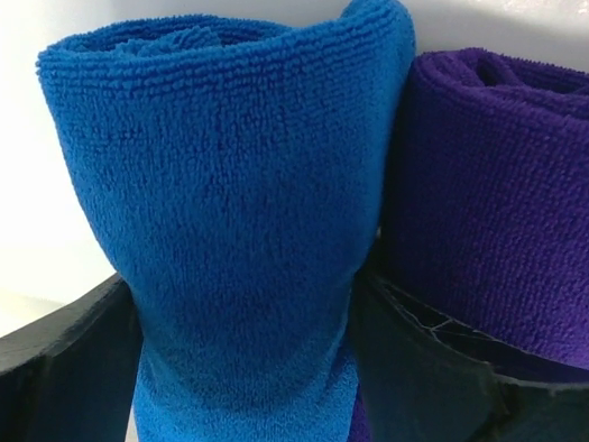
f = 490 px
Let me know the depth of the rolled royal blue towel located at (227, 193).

Roughly 95 millimetres.

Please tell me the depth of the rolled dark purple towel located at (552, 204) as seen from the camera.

About 102 millimetres from the camera.

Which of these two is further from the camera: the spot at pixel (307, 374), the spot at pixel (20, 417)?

The spot at pixel (307, 374) is the farther one.

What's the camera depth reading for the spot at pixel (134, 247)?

The depth is 103 millimetres.

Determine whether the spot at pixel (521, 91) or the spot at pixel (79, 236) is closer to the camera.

That would be the spot at pixel (521, 91).

